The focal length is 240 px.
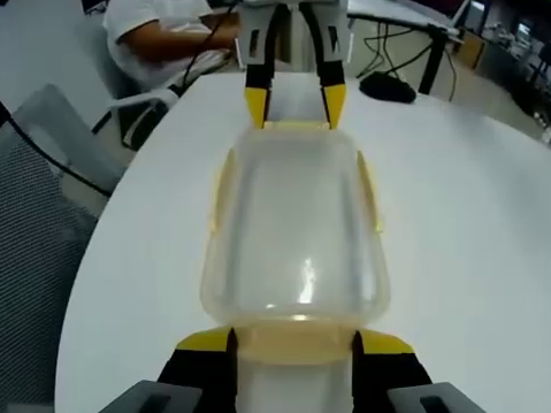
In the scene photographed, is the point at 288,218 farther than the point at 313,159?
No

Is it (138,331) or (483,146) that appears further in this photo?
(483,146)

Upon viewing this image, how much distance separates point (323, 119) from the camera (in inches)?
12.12

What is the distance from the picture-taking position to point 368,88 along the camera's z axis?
1.143 ft

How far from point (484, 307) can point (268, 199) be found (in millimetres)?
226

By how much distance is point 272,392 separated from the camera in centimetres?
13.3

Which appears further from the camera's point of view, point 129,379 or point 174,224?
point 174,224

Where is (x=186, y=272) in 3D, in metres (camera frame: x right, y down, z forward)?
(-0.076, 0.054, 0.191)

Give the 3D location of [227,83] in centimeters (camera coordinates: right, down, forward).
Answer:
(-9.0, -22.3, 39.5)

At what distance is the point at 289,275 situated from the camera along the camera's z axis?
156mm

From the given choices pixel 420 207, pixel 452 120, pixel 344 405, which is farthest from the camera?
pixel 452 120

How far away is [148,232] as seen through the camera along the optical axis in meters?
0.216

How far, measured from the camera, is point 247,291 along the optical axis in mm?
151

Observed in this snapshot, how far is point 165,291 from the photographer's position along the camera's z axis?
7.13 inches

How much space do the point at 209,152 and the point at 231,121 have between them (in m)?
0.065

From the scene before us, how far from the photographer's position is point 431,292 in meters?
0.166

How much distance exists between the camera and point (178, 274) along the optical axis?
0.190 m

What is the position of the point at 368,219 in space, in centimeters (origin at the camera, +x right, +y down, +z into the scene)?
(7.3, 0.9, 18.1)

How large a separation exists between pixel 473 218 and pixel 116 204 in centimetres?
40.9

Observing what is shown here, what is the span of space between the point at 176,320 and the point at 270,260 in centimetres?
9.3

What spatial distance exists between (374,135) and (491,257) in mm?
207

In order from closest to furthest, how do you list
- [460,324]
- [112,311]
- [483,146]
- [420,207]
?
[460,324] → [112,311] → [420,207] → [483,146]

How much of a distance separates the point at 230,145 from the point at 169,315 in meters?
0.199
